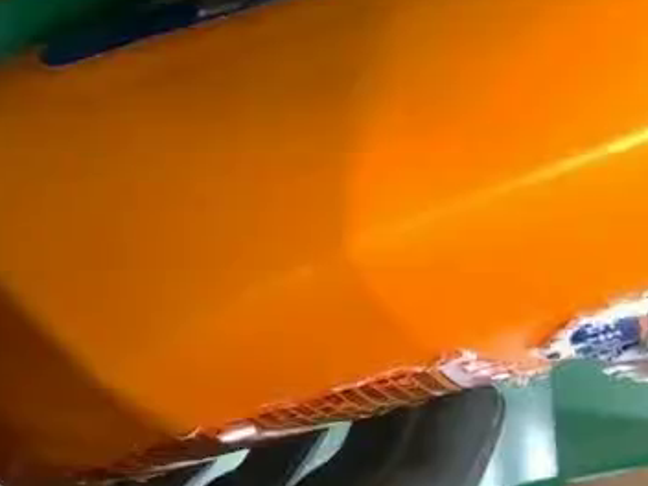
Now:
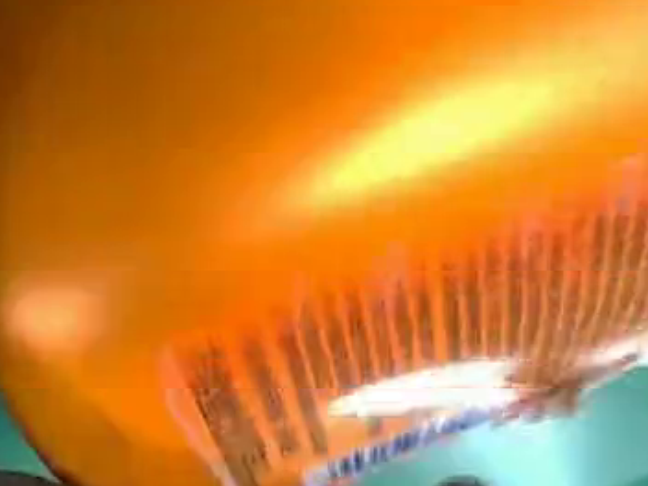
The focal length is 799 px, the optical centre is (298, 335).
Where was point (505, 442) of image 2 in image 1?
out of view
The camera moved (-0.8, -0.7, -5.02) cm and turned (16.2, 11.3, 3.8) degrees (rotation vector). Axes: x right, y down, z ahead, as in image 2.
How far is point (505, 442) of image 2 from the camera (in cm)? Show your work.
Match in image 1: out of view, so can't triangulate
Depth by eye ≈ 30.4 cm
